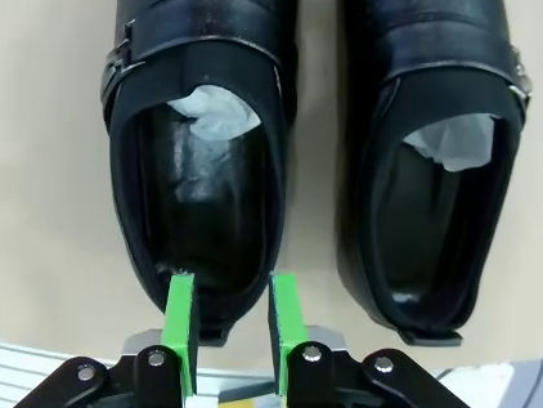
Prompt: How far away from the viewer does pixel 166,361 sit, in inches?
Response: 3.8

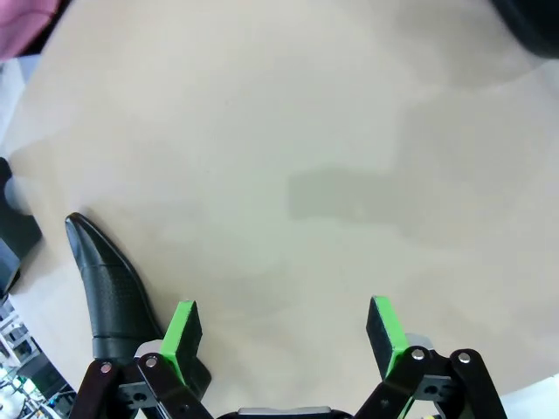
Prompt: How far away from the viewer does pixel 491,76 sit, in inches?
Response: 6.1

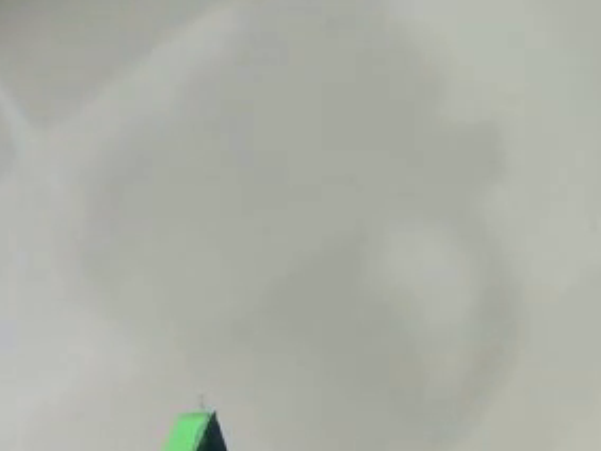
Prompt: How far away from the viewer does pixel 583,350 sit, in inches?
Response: 14.5

